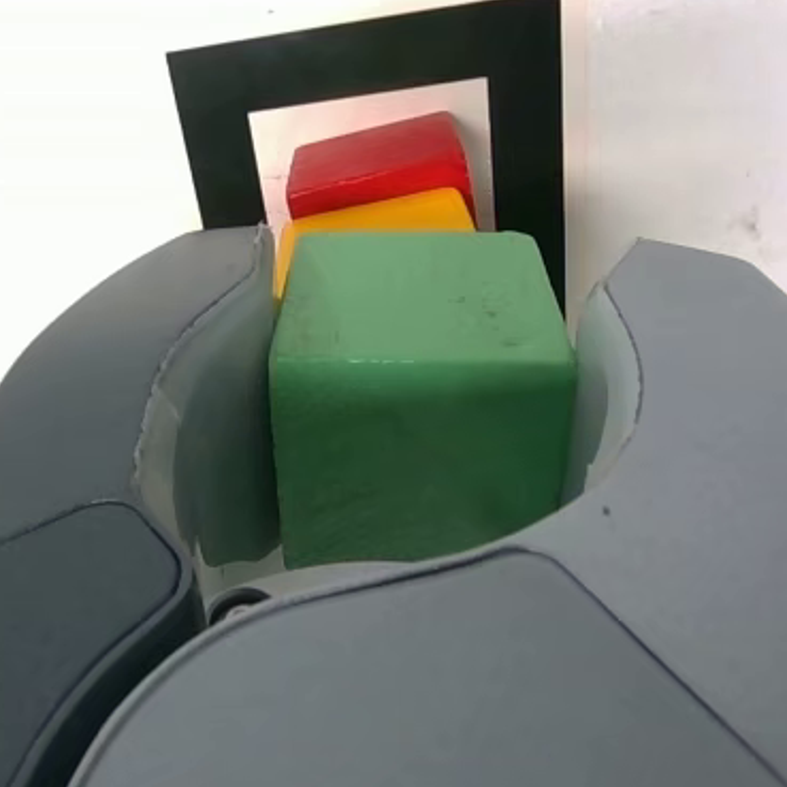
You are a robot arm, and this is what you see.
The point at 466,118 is 0.0 cm above the table.
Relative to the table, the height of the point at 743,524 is 16.4 cm.
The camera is 21.5 cm above the table.
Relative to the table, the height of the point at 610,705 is 17.9 cm.
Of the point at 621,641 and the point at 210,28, the point at 210,28 is lower.
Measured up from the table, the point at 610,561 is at 16.8 cm.
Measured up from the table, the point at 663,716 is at 18.0 cm.
